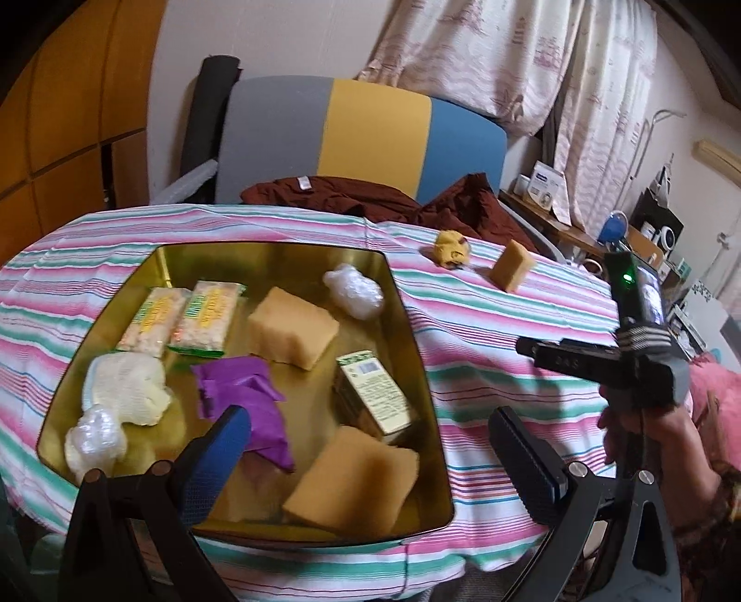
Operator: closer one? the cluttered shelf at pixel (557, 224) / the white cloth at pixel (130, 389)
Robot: white cloth
